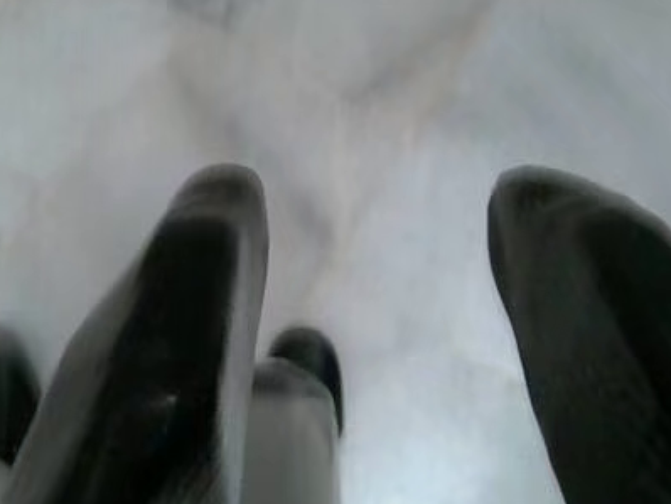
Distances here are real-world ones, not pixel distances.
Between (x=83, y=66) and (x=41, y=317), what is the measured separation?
26.5 cm

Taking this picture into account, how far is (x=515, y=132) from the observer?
680mm

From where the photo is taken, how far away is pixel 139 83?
0.681 metres

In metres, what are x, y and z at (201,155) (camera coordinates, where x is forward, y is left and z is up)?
(0.673, 0.137, 0.098)

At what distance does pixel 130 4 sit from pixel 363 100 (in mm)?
270

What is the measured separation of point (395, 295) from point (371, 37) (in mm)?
263

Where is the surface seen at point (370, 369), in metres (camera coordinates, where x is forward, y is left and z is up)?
(0.652, -0.031, -0.111)

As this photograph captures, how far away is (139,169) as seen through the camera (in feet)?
2.205

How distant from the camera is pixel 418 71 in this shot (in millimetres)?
684

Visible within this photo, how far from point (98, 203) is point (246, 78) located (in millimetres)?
199

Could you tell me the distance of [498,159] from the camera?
0.677m

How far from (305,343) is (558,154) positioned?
1.013 feet

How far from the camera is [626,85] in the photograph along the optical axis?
0.690 metres

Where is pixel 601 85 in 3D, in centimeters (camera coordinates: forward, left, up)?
(68.9, -26.3, 16.7)

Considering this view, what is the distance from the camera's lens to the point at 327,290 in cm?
66.0

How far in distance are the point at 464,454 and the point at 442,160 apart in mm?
278

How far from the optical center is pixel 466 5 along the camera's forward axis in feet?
2.273

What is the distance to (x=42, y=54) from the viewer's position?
0.686 meters
